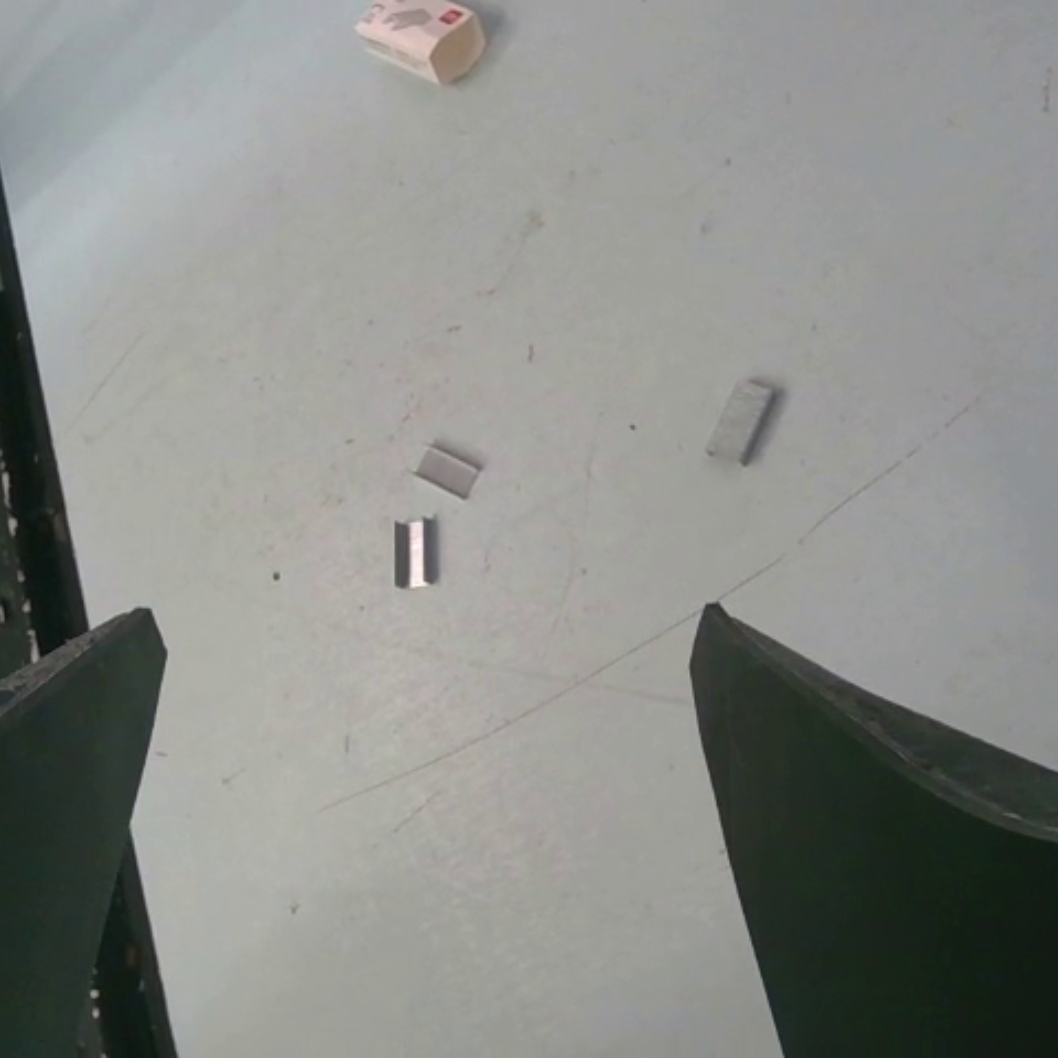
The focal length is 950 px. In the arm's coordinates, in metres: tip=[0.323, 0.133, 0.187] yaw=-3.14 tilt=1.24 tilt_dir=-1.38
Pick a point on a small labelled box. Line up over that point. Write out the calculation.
Small labelled box: pixel (415, 45)
Going straight down, the gripper lands at: (693, 733)
Gap right in the image ≈ -0.088 m
Gap up in the image ≈ 0.289 m
Image right, in the arm's axes = (cos(yaw), sin(yaw)) = (cos(-3.14), sin(-3.14)) = (-1.000, -0.002)
Image up, in the arm's axes = (-sin(yaw), cos(yaw)) = (0.002, -1.000)
Move = gap right × image right + gap up × image up = -0.088 × (-1.000, -0.002) + 0.289 × (0.002, -1.000) = (0.089, -0.289) m
Goal = tip + move = (0.323, 0.133) + (0.089, -0.289) = (0.412, -0.156) m
Length of the move = √(0.089² + (-0.289)²) = 0.302 m
Lined up to begin with (within 0.02 m)? 0.302 ≥ 0.02, so no
